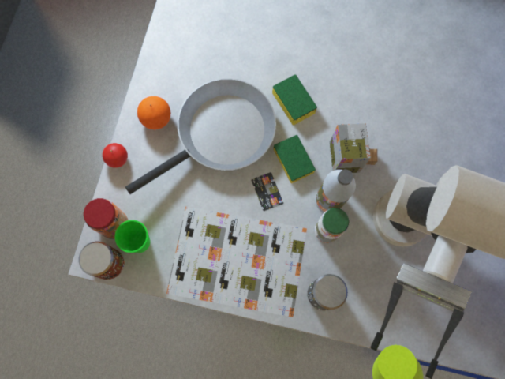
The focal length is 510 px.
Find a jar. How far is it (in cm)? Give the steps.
Pixel: (103, 217)
Edges: (87, 204), (117, 227)
Size in pixels = √((117 − 87)² + (227 − 204)²) = 38 px
True size ≈ 8.0 cm
Depth = focal length × true size / size in pixels = 510 × 8.0 / 38 = 107.4 cm
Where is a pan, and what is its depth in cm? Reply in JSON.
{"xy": [220, 128], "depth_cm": 127.0}
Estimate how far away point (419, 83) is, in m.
1.313
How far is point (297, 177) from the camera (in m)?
1.215
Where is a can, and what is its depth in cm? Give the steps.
Pixel: (327, 292)
Edges: (309, 302), (345, 284)
Size in pixels = √((345 − 309)² + (302 − 284)²) = 40 px
True size ≈ 8.9 cm
Depth = focal length × true size / size in pixels = 510 × 8.9 / 40 = 113.5 cm
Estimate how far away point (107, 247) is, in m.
1.086
